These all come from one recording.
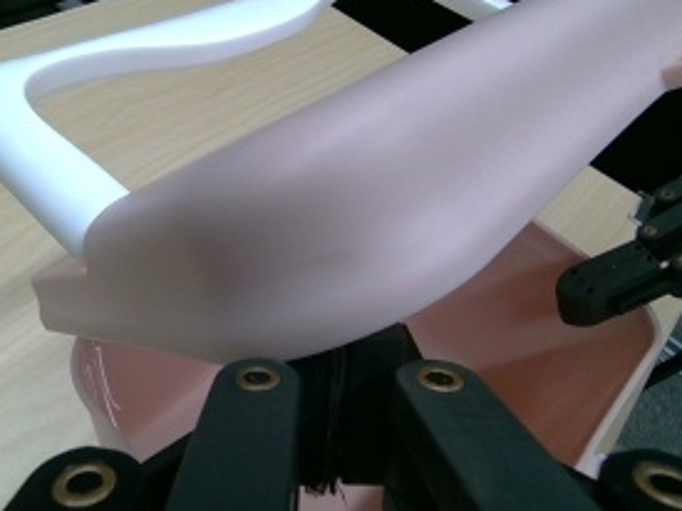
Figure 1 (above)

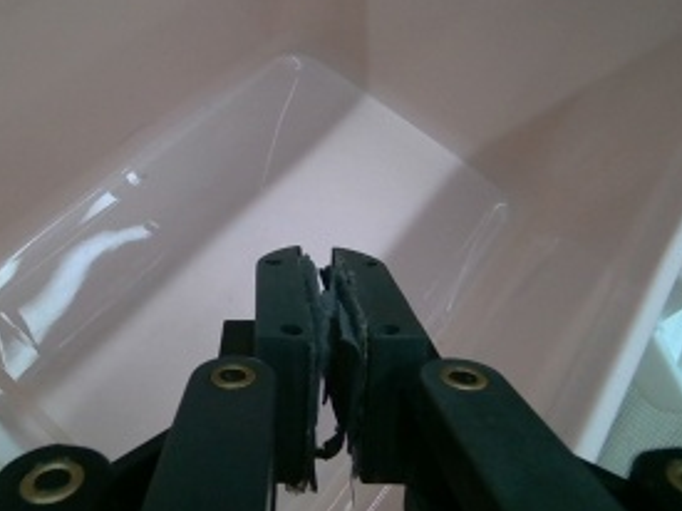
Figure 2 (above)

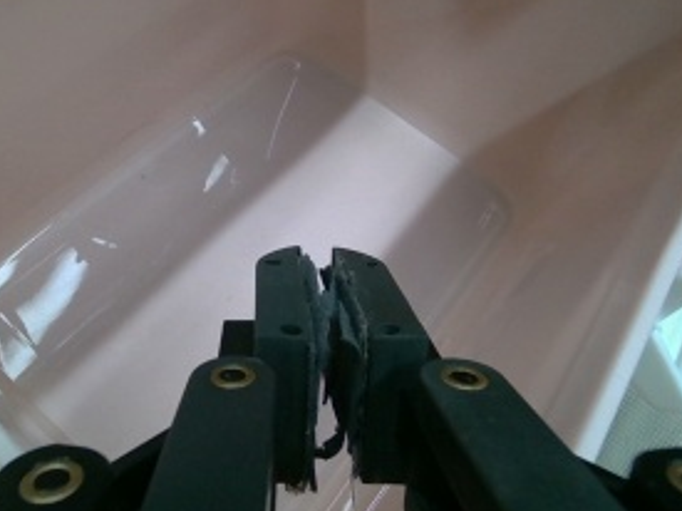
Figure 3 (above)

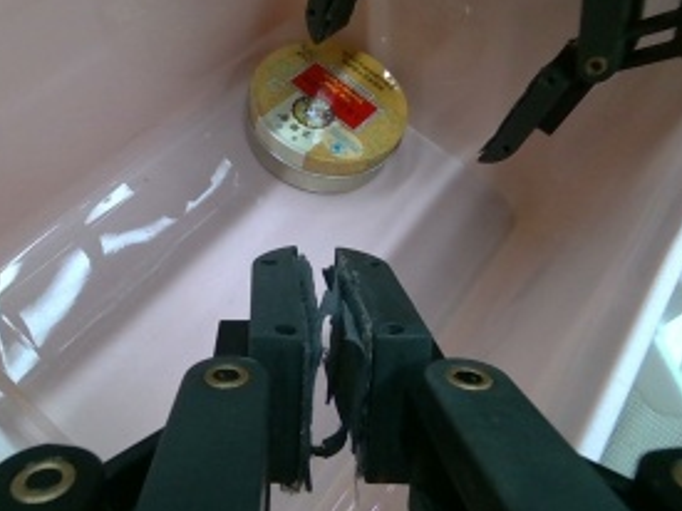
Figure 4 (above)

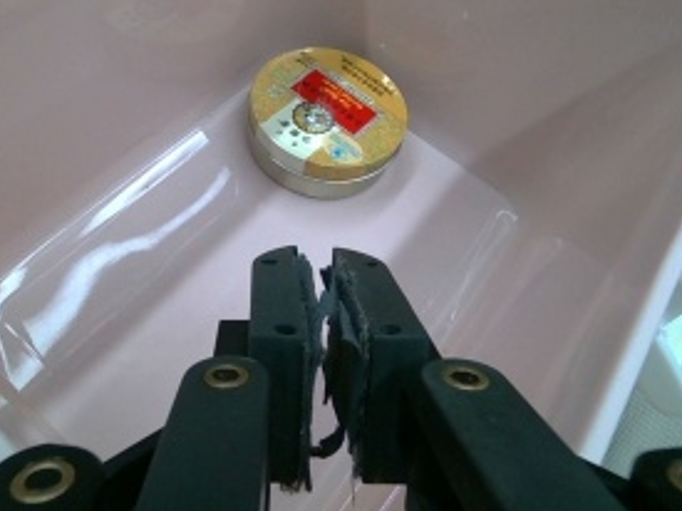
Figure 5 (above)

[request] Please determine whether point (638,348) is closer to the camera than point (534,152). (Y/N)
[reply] Y
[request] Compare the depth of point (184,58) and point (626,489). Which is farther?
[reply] Point (184,58)
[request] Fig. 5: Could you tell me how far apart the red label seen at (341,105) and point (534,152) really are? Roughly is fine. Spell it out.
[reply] Eighty-five millimetres
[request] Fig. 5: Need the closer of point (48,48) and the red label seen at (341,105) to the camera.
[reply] Point (48,48)
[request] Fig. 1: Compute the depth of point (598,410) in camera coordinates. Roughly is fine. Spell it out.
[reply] Two hundred forty millimetres
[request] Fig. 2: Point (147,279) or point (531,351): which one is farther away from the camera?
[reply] Point (531,351)
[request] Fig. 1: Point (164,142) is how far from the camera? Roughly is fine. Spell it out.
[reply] Four hundred thirty-three millimetres
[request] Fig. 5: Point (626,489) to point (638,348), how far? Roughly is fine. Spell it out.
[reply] Sixty millimetres
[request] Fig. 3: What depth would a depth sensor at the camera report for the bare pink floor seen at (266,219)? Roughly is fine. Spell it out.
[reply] Two hundred twenty-six millimetres
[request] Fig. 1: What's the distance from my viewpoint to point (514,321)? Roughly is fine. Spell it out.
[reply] Three hundred eighteen millimetres
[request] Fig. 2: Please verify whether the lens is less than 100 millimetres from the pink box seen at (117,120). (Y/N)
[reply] N
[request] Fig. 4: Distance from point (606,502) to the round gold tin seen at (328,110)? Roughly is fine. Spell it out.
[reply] Two hundred millimetres
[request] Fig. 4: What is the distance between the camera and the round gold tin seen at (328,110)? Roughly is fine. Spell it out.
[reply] Two hundred thirty-two millimetres
